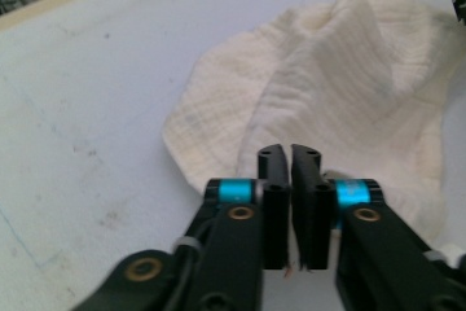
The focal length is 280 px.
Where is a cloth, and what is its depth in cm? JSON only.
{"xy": [328, 80], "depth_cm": 18.4}
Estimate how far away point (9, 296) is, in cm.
14.7
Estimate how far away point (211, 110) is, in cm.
19.6
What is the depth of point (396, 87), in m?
0.198
